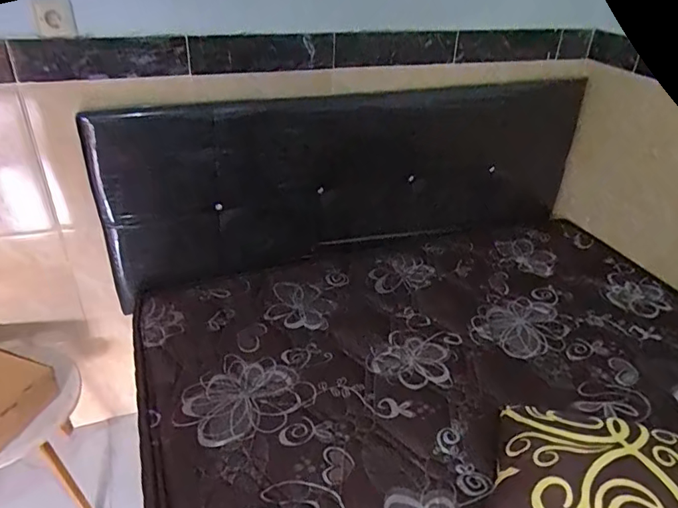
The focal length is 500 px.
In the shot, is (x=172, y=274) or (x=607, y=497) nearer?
(x=607, y=497)

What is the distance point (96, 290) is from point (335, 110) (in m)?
0.821

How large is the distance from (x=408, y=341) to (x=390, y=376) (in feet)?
0.415

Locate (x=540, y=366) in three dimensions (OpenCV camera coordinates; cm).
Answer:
(48.5, 27.1, 121.4)

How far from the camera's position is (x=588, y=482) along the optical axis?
82.8 cm

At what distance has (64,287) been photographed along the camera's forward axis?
1.318 m

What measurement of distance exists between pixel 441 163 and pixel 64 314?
1181 millimetres

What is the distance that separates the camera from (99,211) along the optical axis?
3.897ft

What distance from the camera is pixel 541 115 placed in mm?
1537

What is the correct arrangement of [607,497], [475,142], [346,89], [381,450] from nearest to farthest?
[607,497], [381,450], [346,89], [475,142]

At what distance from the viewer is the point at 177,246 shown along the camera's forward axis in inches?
52.90

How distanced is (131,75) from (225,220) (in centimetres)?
51.2

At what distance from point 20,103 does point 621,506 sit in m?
1.324

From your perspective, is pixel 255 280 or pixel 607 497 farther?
pixel 255 280

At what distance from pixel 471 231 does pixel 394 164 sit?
1.247ft

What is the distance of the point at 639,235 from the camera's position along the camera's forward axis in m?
1.550

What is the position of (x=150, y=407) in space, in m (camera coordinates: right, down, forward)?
(-0.408, 0.333, 1.089)

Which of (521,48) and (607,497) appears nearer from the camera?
(607,497)

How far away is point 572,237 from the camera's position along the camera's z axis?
5.466 feet

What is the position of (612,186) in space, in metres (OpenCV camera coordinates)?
(0.851, -0.210, 1.567)

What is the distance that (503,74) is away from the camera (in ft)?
4.770

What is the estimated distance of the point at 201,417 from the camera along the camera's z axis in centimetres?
105.8

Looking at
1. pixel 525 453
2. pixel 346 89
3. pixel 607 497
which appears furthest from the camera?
pixel 346 89
